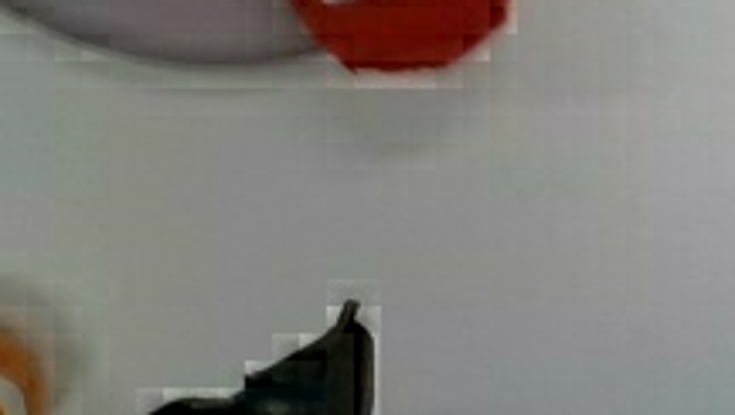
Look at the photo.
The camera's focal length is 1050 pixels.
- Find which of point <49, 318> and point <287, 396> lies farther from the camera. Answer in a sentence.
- When point <49, 318> and point <287, 396> are compared by camera distance, the farther is point <49, 318>.
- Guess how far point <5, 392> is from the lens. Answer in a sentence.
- The z-distance from the camera to point <5, 392> is 31.0 centimetres.
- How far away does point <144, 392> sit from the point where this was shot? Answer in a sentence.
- Point <144, 392> appears at a camera distance of 33.0 centimetres.
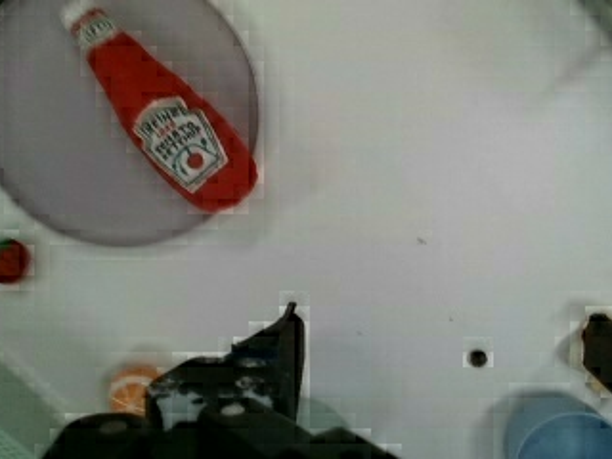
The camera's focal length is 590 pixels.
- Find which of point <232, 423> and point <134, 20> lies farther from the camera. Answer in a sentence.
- When point <232, 423> and point <134, 20> are compared by camera distance, the farther is point <134, 20>.
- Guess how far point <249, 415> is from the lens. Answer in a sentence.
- The z-distance from the camera to point <249, 415> is 10.0 centimetres.
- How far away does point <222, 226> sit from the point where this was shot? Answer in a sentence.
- Point <222, 226> appears at a camera distance of 47.4 centimetres.
